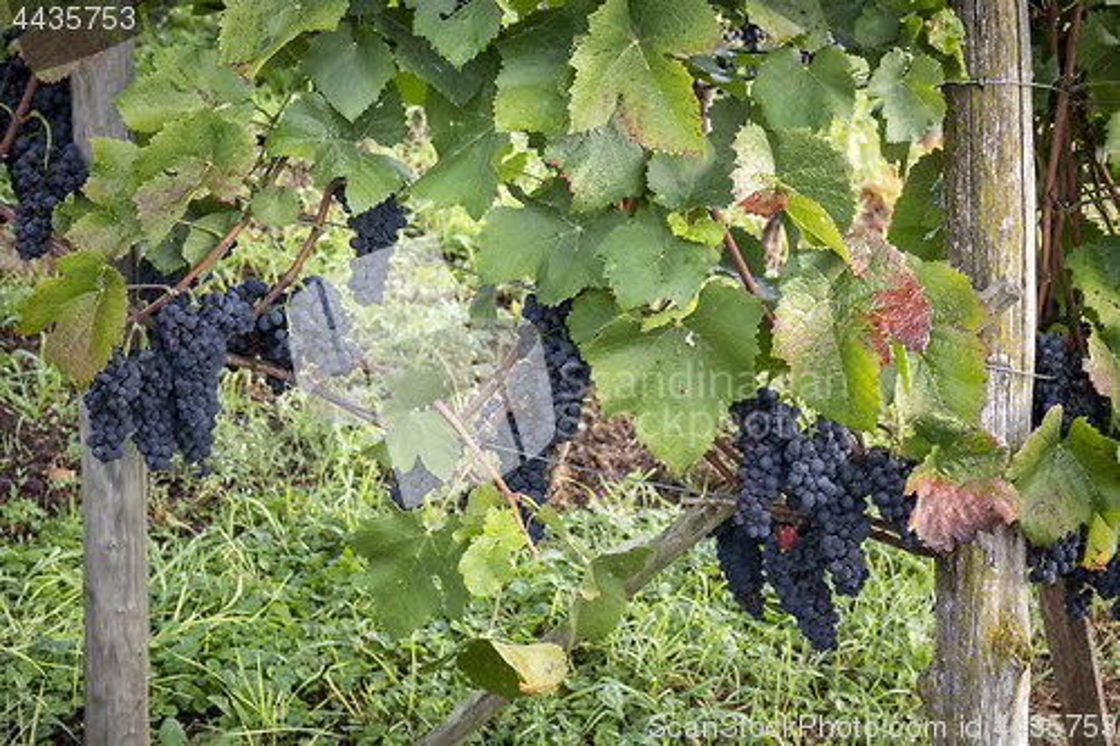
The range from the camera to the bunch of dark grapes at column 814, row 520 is five feet.
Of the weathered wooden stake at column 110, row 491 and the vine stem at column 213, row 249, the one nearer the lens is the vine stem.
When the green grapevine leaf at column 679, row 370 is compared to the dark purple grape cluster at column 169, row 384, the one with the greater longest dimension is the dark purple grape cluster.
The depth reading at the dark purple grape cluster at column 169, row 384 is five feet.
